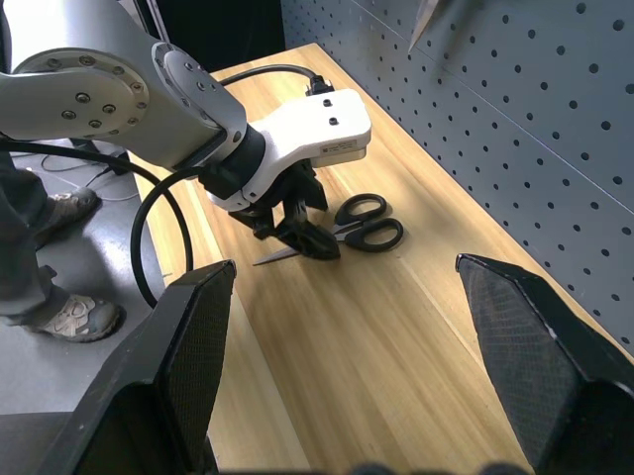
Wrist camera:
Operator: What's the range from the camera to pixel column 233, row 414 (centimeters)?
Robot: I'd say 27.4cm.
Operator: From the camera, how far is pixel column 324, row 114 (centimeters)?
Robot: Approximately 25.8cm.
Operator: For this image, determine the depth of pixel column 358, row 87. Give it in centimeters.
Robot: Approximately 49.3cm.
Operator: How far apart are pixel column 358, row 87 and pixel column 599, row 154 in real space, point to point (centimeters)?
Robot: Estimated: 31.2cm.
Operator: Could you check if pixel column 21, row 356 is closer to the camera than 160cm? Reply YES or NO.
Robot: YES.
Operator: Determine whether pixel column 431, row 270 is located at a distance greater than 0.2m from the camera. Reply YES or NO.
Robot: YES.
